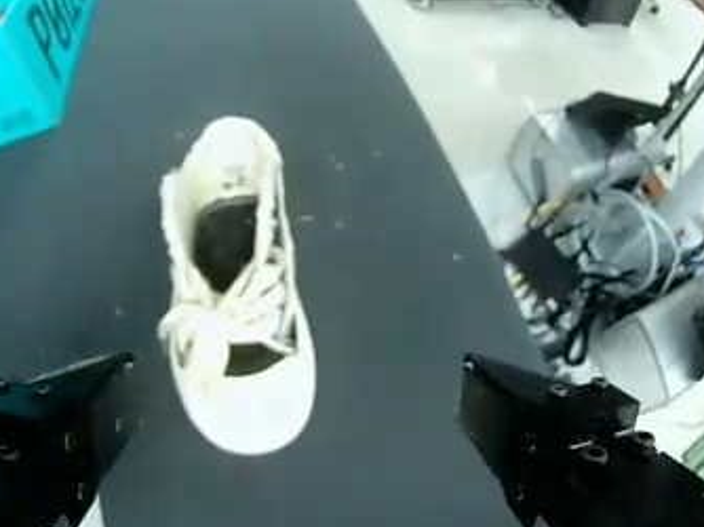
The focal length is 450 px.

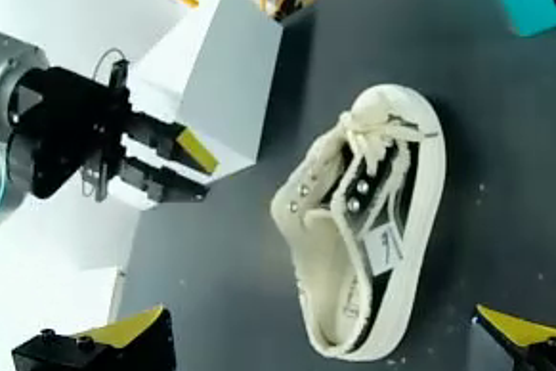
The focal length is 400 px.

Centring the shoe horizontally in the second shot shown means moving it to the left.
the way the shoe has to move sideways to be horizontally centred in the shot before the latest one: right.
